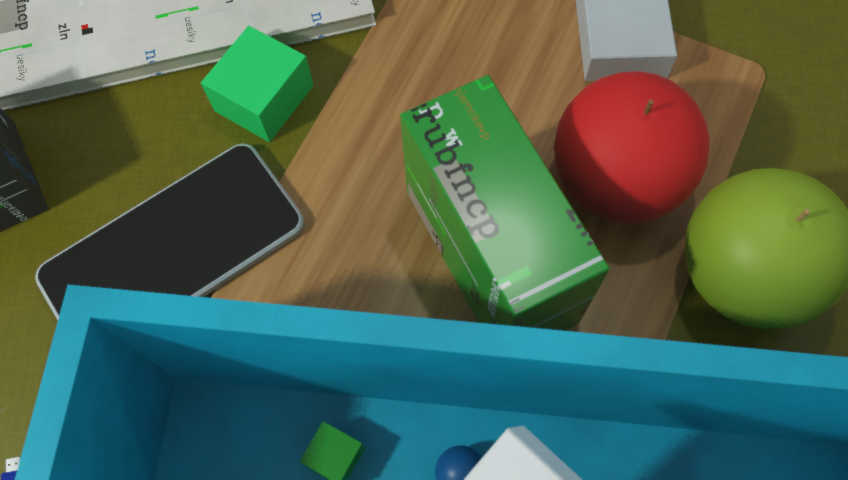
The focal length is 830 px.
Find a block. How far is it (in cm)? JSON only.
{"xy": [332, 453], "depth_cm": 40.8}
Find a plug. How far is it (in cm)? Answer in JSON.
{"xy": [11, 468], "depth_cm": 42.9}
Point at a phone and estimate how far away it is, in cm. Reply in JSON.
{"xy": [183, 234], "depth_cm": 46.9}
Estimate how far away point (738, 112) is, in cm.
50.0
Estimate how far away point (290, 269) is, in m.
0.469
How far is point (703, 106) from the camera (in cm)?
50.2
